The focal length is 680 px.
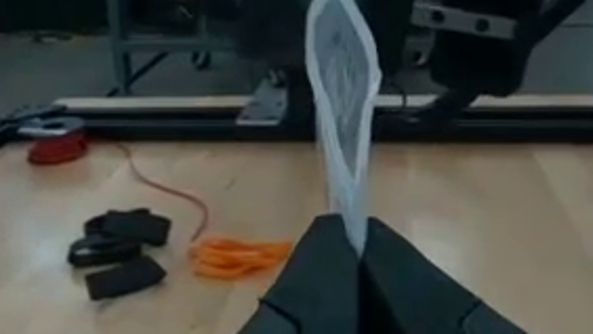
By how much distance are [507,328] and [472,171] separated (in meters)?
0.624

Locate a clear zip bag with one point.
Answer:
(339, 93)

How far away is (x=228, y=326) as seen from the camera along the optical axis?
17.71 inches

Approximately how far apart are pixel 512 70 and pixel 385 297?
0.848 ft

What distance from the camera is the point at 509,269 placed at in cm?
49.9

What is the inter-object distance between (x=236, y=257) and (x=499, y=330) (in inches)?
17.82

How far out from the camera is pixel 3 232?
0.595 meters

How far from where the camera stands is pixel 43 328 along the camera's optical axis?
45.6 centimetres

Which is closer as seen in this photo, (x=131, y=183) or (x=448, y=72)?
(x=448, y=72)

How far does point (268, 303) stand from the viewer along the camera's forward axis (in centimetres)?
7.6

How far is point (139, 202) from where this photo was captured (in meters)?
0.640

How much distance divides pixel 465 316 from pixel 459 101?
2.270 feet

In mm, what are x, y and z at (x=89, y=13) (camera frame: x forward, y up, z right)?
(5104, 1167, -1572)

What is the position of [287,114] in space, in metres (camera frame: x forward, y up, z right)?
(0.788, 0.061, -0.011)

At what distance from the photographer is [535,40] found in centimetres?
30.8

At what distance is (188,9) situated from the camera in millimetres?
318

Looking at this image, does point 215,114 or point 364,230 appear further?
point 215,114

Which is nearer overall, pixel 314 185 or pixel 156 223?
pixel 156 223
